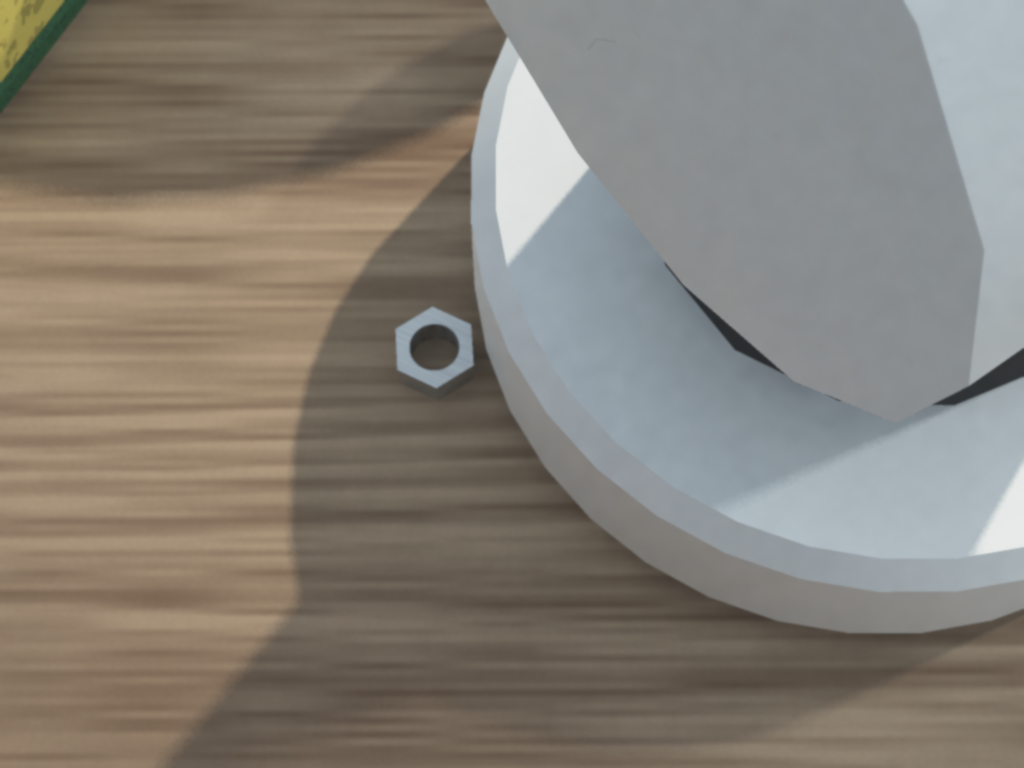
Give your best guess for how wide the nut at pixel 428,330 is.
0.013 metres
